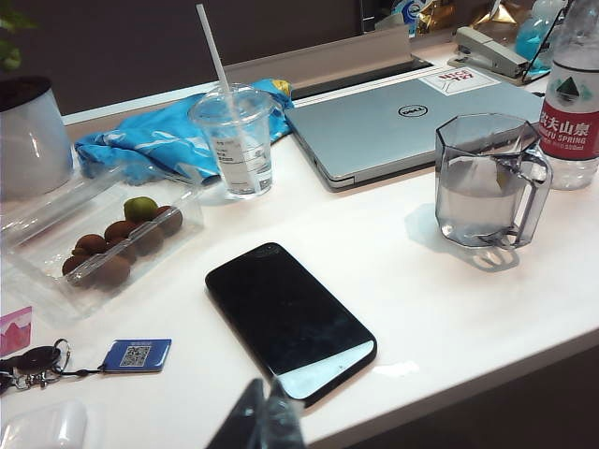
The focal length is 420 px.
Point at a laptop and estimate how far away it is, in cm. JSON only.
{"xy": [365, 136], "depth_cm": 55.8}
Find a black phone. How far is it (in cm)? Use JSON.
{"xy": [302, 337], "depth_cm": 32.9}
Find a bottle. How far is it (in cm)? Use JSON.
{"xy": [568, 122], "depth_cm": 41.5}
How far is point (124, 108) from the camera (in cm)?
76.6
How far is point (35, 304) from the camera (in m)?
0.409
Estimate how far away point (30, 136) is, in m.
0.526
